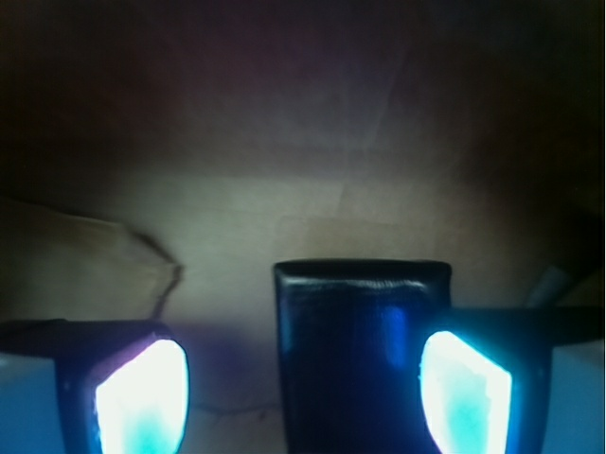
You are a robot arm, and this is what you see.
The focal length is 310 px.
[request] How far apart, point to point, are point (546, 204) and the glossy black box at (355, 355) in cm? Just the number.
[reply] 7.2
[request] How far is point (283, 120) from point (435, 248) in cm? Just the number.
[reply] 5.7
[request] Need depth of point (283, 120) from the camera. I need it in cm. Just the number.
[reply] 8.5
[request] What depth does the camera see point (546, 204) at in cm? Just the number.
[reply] 8.8
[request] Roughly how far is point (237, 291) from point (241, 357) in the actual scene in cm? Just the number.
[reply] 1.9
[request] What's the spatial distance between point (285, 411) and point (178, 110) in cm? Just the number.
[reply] 8.9
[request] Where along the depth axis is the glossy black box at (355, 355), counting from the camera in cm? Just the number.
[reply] 8.1
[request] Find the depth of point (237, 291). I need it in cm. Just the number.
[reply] 9.3
